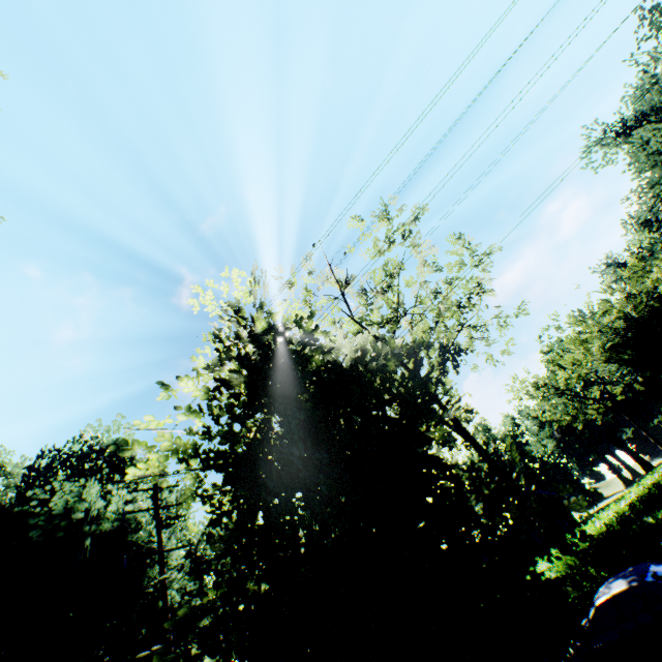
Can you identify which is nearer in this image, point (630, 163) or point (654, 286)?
point (654, 286)

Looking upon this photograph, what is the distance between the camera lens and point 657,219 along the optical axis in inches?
1967

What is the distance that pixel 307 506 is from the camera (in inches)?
109

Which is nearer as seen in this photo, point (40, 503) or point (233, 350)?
point (233, 350)

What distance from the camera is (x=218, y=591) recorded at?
3414mm

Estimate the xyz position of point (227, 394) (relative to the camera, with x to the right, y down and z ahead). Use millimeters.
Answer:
(-1338, 819, 4262)

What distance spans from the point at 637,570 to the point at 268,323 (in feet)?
39.9

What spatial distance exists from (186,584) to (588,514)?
28141 millimetres

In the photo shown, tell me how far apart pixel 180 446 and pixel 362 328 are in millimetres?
18025

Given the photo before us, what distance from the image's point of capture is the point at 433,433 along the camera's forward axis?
3.50 m

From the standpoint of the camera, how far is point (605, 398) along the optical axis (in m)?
73.6

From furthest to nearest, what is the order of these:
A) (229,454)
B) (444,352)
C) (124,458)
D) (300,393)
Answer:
(124,458)
(229,454)
(300,393)
(444,352)

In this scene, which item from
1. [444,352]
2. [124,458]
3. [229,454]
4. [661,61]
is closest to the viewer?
[444,352]

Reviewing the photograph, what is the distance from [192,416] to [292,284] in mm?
17419

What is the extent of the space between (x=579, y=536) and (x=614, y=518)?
2886 cm

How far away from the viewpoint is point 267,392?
393 centimetres

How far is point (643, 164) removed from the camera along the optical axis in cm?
3872

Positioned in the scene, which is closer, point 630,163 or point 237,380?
point 237,380

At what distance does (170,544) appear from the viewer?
2223cm

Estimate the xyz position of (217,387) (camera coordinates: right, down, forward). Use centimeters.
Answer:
(-132, 66, 385)

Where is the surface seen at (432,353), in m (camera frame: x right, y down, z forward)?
(1.24, 0.27, 4.02)

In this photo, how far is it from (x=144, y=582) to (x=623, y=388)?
61598mm

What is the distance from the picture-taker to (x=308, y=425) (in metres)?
3.96
